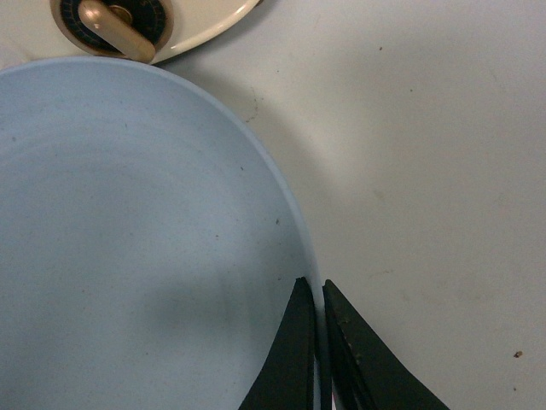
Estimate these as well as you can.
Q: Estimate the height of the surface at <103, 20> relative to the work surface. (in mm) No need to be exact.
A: Its height is 48 mm.
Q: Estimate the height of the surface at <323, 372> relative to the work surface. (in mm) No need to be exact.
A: It's 41 mm up.
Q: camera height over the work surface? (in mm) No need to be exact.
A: It's 131 mm up.
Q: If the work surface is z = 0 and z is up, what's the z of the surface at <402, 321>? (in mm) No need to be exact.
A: Its height is 0 mm.
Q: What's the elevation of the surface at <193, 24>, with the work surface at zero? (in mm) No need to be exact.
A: It's 24 mm up.
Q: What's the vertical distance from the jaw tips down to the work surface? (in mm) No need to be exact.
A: I'd estimate 28 mm.
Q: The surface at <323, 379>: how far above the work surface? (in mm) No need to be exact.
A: Its height is 41 mm.
